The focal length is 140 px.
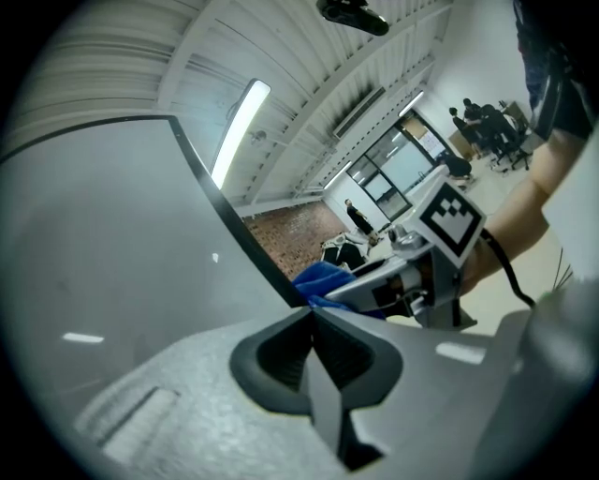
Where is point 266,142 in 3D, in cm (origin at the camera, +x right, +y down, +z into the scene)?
(-58.3, -134.8, 171.4)

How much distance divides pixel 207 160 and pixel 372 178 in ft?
14.87

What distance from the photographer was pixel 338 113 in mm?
2020

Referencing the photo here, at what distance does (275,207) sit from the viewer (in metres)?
2.79

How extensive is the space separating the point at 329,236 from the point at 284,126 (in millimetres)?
2645

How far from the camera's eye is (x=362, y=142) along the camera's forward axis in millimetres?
3709

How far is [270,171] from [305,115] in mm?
954

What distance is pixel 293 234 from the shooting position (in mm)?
2667

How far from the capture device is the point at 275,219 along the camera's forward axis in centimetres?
258.2

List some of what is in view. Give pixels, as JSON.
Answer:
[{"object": "cloth", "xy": [322, 278]}]

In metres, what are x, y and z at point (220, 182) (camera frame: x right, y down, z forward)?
(-0.872, -0.570, 1.226)

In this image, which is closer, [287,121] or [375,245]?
[287,121]

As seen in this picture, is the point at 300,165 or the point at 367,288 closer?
the point at 367,288

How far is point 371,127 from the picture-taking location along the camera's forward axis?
3233mm

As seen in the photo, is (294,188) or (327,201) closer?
(294,188)

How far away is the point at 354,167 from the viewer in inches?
167.31

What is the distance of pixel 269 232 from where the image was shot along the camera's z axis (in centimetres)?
228.2

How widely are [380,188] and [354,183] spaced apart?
0.91m
